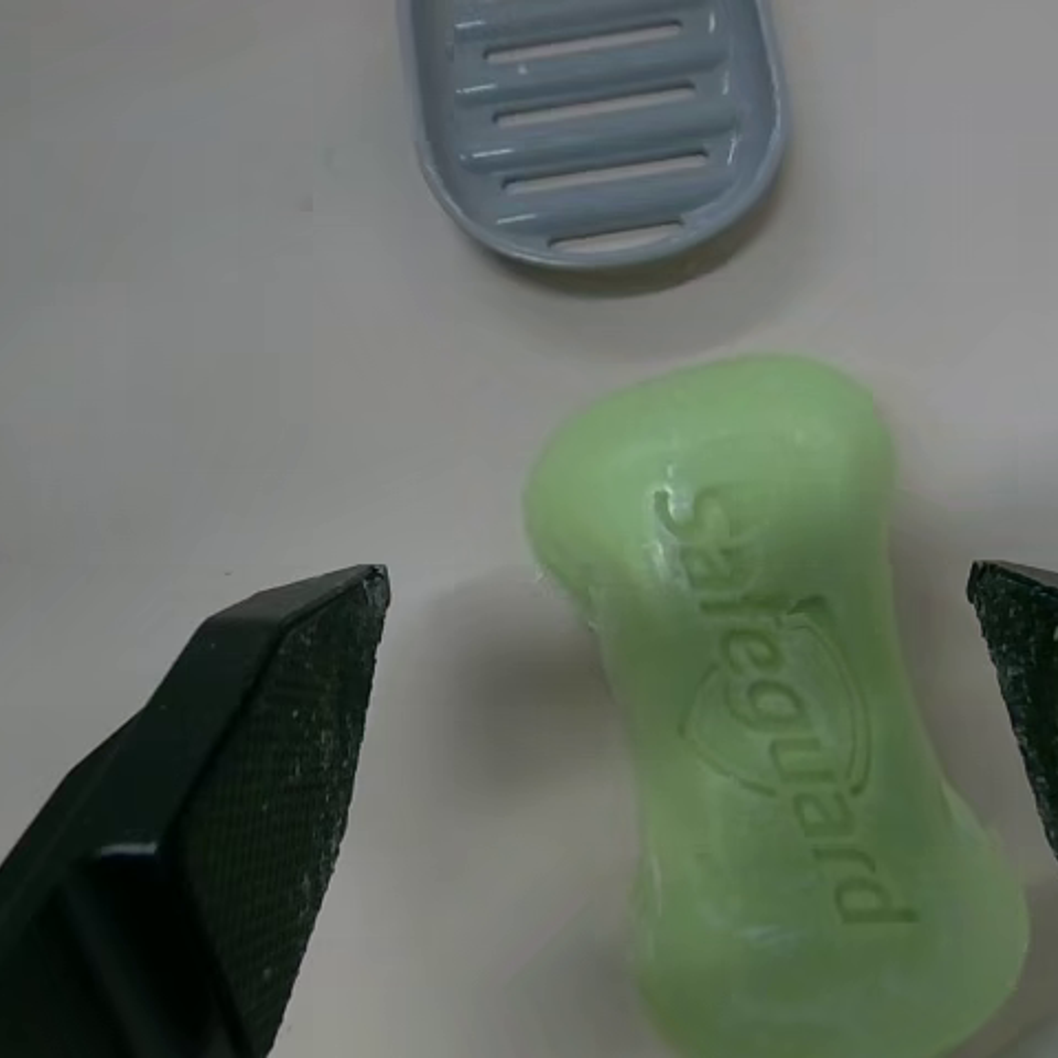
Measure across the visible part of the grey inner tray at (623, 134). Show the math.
Actual size ≈ 5.6 cm
Endpoints: (417, 134), (785, 134)
Size in pixels = 785 - 417 = 368 px
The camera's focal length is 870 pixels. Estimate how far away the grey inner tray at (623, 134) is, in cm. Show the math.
Distance from the camera = focal length * actual size / size in pixels = 870 * 5.6 / 368 = 13.2 cm
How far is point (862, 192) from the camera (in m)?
0.13
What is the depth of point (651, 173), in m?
0.13
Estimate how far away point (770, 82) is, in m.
0.13
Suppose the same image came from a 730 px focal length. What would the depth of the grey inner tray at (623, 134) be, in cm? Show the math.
Distance from the camera = focal length * actual size / size in pixels = 730 * 5.6 / 368 = 11.1 cm
